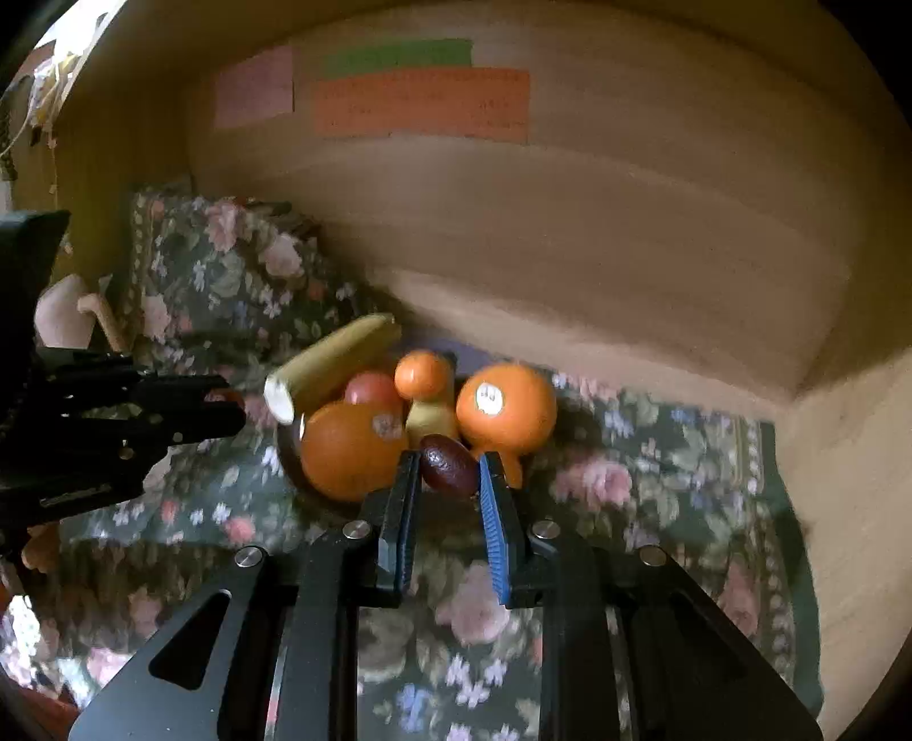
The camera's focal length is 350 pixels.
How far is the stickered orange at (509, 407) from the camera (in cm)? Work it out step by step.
True span ≈ 6.3 cm
Edge pixels: (459, 394), (555, 419)
Apparent span = √((555 - 459)² + (419 - 394)²) = 99 px
Depth = focal length × true span / apparent span = 350 × 6.3 / 99 = 22.3 cm
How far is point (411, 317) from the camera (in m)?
0.362
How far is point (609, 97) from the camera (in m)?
0.170
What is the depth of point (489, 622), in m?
0.157
